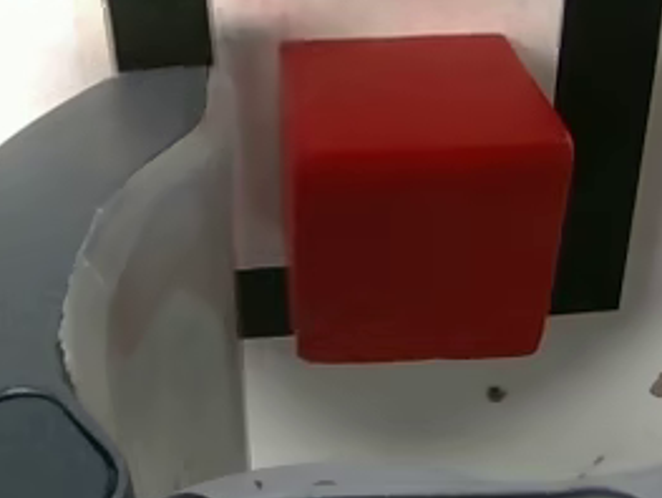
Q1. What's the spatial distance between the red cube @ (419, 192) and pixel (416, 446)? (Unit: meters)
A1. 0.107

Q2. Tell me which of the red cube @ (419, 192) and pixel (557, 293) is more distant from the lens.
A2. pixel (557, 293)

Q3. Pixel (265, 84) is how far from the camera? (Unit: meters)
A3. 0.177

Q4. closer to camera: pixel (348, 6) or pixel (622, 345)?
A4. pixel (348, 6)

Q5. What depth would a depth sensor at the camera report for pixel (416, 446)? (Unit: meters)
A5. 0.235

